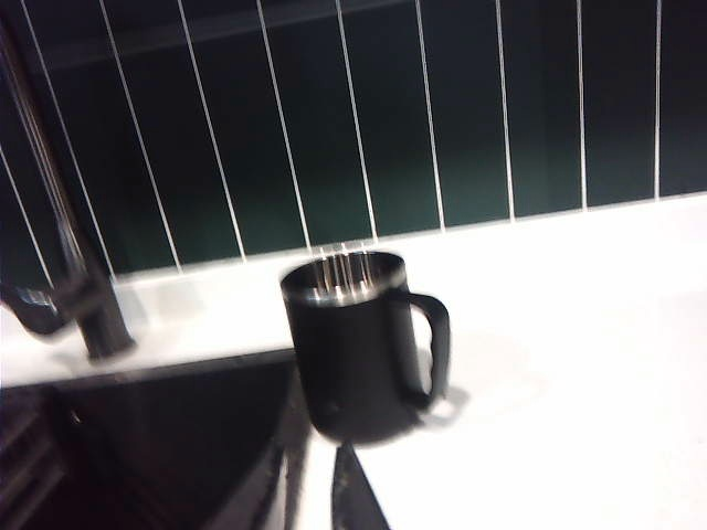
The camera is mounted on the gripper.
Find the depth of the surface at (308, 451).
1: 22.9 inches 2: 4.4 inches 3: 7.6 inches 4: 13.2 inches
4: 13.2 inches
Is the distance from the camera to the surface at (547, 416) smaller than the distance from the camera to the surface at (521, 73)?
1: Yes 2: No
1: Yes
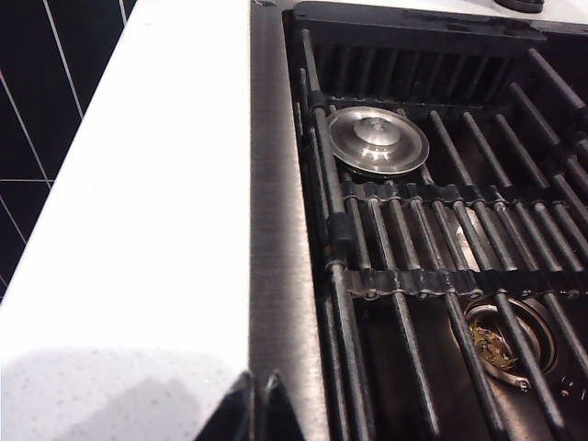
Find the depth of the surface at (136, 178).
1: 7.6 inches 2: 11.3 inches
1: 7.6 inches
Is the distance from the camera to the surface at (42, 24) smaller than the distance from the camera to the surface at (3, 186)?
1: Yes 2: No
1: Yes
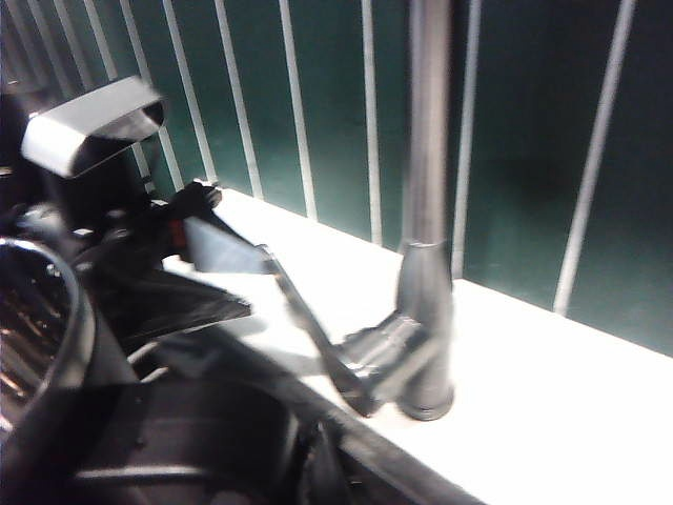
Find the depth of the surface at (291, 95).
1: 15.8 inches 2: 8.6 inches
1: 15.8 inches
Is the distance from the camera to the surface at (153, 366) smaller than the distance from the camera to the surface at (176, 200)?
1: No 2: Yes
1: No
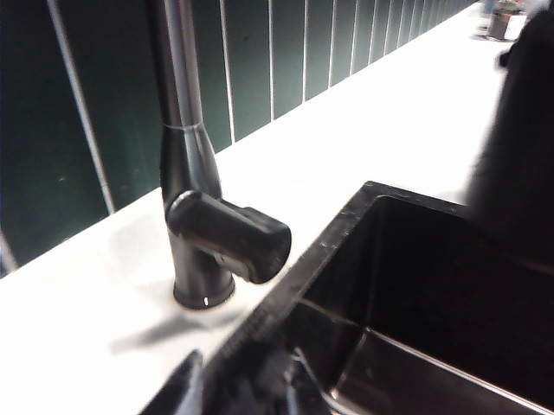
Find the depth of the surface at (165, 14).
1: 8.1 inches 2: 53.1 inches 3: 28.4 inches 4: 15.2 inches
1: 8.1 inches
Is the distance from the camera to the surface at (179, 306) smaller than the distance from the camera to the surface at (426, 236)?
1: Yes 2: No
1: Yes
